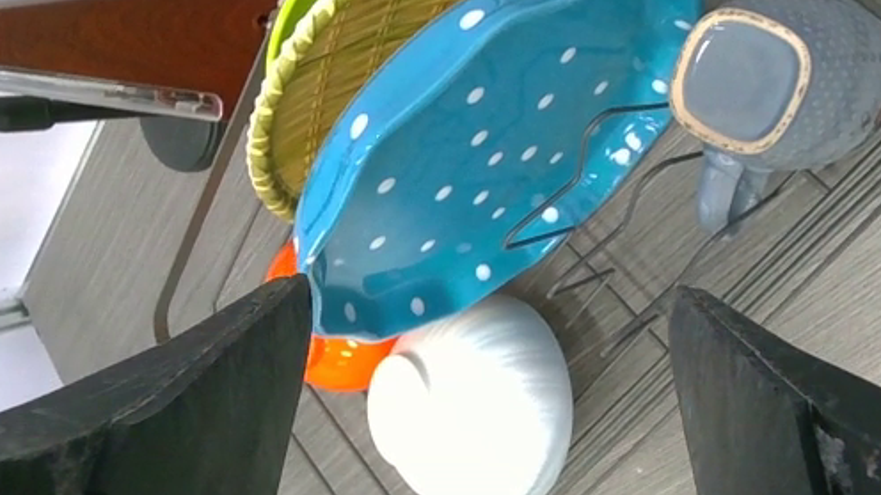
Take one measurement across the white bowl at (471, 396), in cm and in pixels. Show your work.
Actual size ≈ 10.2 cm
Edge pixels: (384, 457), (568, 376)
Apparent size = √((568 − 384)² + (457 − 376)²) = 201 px
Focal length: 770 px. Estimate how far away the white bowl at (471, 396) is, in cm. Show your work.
Distance = focal length × actual size ÷ apparent size = 770 × 10.2 ÷ 201 = 39.1 cm
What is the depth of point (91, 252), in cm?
75.3
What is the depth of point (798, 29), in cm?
23.2
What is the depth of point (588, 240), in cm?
41.2
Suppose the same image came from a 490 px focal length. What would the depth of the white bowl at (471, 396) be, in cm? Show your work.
Distance = focal length × actual size ÷ apparent size = 490 × 10.2 ÷ 201 = 24.9 cm
